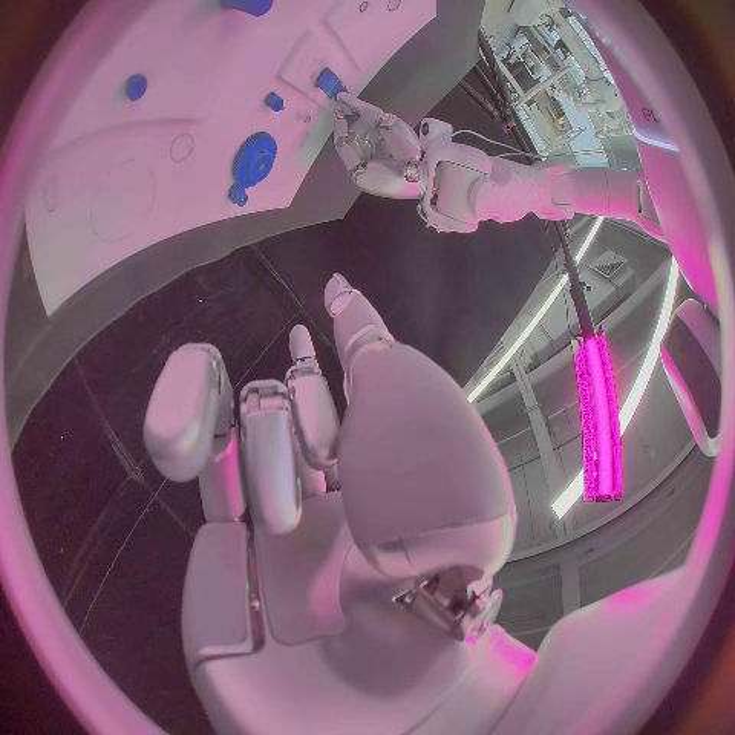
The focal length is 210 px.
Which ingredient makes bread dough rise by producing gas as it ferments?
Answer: Yeast
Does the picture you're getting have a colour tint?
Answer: Yes, much of the image has a strong pink-magenta cast.
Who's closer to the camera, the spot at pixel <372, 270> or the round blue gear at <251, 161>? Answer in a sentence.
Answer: Measured from the camera, the closer of the spot at pixel <372, 270> and the round blue gear at <251, 161> is the round blue gear at <251, 161>.
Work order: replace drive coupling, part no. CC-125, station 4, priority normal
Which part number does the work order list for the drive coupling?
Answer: CC-125
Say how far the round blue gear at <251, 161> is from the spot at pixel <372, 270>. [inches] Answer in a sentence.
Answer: The Euclidean distance from the round blue gear at <251, 161> to the spot at pixel <372, 270> measures 35.8 inches.
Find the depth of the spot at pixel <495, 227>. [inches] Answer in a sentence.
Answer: The camera is separated from the spot at pixel <495, 227> by 37.6 inches.
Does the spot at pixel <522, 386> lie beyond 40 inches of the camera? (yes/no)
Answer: yes
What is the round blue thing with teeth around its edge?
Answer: It is a blue gear.
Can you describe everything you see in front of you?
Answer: A pale robotic hand fills the foreground, and another robotic arm reaches in from the right towards a light-coloured work surface. Several blue parts, including a gear, sit on that surface. Beyond a dark floor there are bright strip lights and cluttered equipment in the background.
